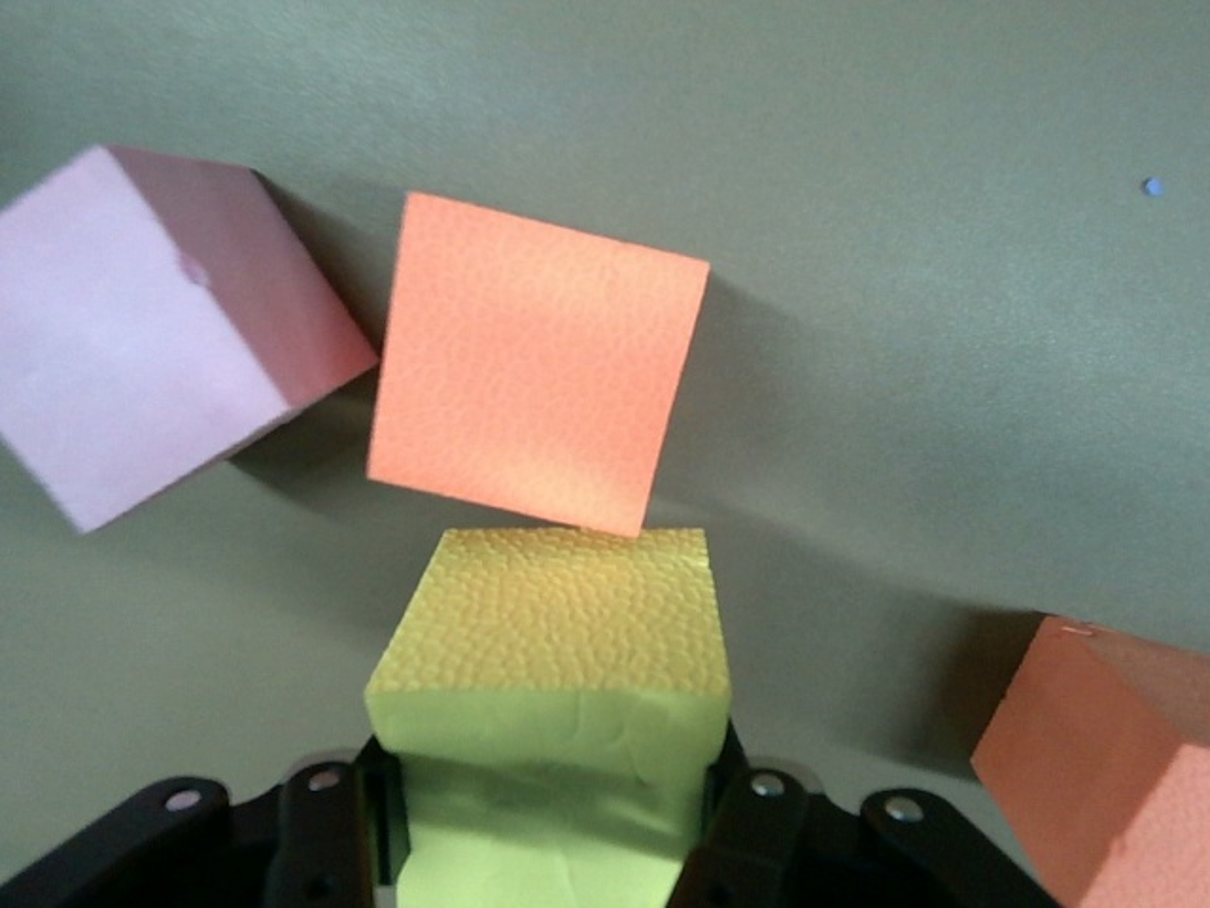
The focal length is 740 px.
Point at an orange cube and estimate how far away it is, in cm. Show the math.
Location: (539, 335)
Opposite edges: (388, 334), (672, 400)
Size in pixels = sqrt((672 - 388)^2 + (400 - 334)^2) = 292 px
Actual size: about 5.8 cm
Depth = focal length * actual size / size in pixels = 740 * 5.8 / 292 = 14.7 cm
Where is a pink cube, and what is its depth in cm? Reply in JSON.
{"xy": [174, 322], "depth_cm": 15.0}
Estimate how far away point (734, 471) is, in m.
0.217
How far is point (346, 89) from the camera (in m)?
0.190
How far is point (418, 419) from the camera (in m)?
0.151
